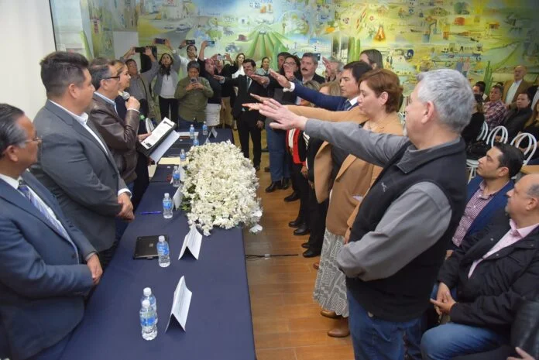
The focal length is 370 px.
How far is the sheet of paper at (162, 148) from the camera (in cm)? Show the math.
Opposite edges: (178, 133), (152, 160)
Physical size ≈ 30.8 cm
Size in pixels = sqrt((178 - 152)^2 + (160 - 133)^2) = 37 px
Distance from the camera = focal length * physical size / size in pixels = 370 * 30.8 / 37 = 308.0 cm
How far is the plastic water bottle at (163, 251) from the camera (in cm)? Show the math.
Opposite edges: (161, 235), (165, 267)
Physical size ≈ 16.0 cm
Size in pixels = sqrt((165 - 161)^2 + (267 - 235)^2) = 32 px
Distance from the camera = focal length * physical size / size in pixels = 370 * 16.0 / 32 = 185.0 cm
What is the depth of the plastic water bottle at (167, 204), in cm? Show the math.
Opposite edges: (167, 192), (168, 219)
Physical size ≈ 16.8 cm
Size in pixels = sqrt((168 - 167)^2 + (219 - 192)^2) = 27 px
Distance from the camera = focal length * physical size / size in pixels = 370 * 16.8 / 27 = 230.2 cm
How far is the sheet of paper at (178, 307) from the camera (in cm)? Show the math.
Opposite edges: (184, 276), (172, 328)
Physical size ≈ 21.3 cm
Size in pixels = sqrt((184 - 172)^2 + (328 - 276)^2) = 53 px
Distance from the camera = focal length * physical size / size in pixels = 370 * 21.3 / 53 = 148.7 cm
